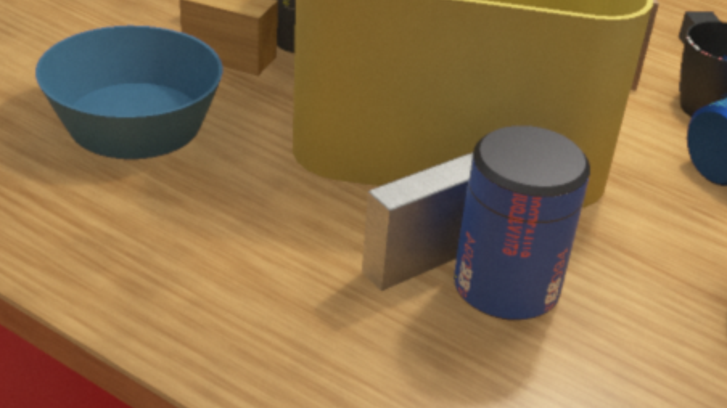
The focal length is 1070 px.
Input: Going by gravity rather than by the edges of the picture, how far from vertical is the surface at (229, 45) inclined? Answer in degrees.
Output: Roughly 0 degrees.
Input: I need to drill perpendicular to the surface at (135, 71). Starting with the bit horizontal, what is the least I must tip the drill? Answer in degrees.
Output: Roughly 21 degrees.
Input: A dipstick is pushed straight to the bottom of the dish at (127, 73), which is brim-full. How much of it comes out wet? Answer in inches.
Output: Roughly 1.7 inches.
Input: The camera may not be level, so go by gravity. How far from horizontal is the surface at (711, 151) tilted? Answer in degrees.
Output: Roughly 90 degrees.
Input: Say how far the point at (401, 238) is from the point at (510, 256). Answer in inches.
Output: Roughly 3.0 inches.
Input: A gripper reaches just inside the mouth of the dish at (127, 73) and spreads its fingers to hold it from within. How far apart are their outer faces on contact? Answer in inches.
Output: Roughly 5.2 inches.
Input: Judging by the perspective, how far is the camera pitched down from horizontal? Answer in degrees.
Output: Roughly 37 degrees.
